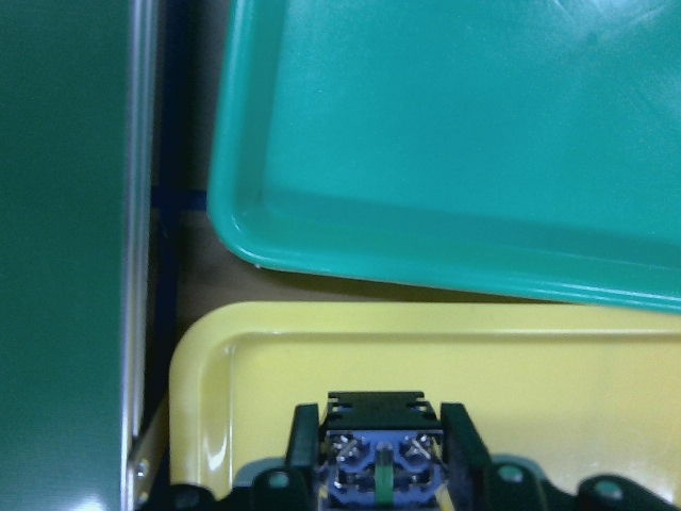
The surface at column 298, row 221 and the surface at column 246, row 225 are 2.9 cm apart.
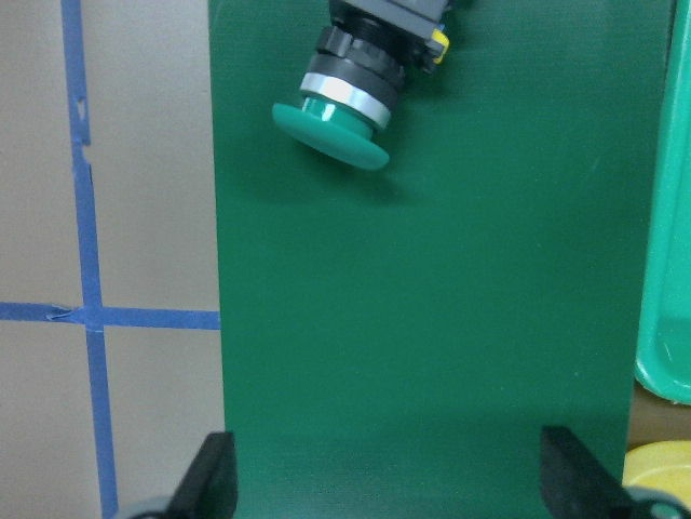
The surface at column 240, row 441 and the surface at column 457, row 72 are 15.5 cm apart.
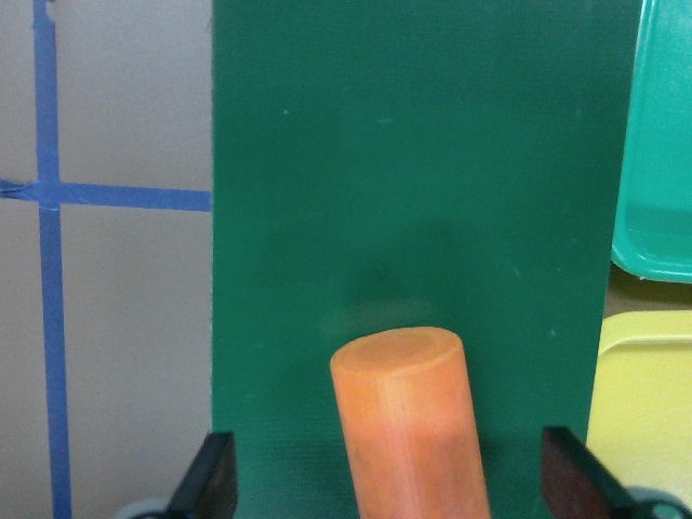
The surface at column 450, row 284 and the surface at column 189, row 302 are 13.6 cm apart.
